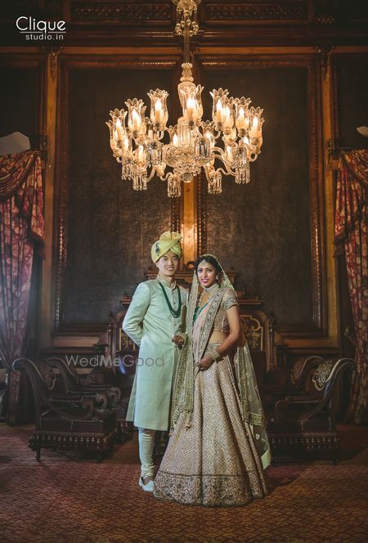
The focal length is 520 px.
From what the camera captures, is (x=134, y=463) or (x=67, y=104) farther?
(x=67, y=104)

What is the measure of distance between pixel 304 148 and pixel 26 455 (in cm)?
484

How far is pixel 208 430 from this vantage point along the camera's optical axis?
3090 mm

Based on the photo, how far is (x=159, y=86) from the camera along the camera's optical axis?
267 inches

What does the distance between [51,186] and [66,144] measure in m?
0.59

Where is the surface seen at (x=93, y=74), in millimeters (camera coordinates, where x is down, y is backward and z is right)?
(-2583, -6863, -1187)

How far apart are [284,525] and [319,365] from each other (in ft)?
7.40

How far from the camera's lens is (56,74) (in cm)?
680

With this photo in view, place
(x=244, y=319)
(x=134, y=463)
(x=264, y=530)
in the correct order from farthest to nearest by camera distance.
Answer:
(x=244, y=319), (x=134, y=463), (x=264, y=530)

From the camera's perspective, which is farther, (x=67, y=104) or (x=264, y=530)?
(x=67, y=104)

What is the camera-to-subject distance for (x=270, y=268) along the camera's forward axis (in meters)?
6.52

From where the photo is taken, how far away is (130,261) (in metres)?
6.55

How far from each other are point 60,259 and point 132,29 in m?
3.12

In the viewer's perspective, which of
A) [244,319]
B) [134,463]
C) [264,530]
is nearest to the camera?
[264,530]

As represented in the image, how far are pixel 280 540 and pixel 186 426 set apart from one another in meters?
0.85

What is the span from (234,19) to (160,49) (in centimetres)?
104

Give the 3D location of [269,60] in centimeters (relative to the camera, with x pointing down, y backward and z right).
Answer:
(-277, -685, 112)

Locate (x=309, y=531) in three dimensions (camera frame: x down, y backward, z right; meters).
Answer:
(1.33, -2.68, 0.64)

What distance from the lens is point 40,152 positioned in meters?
6.55

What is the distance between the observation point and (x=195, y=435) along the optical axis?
10.2 feet

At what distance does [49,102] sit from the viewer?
674 cm

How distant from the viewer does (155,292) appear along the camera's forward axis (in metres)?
3.55

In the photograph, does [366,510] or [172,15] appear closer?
[366,510]
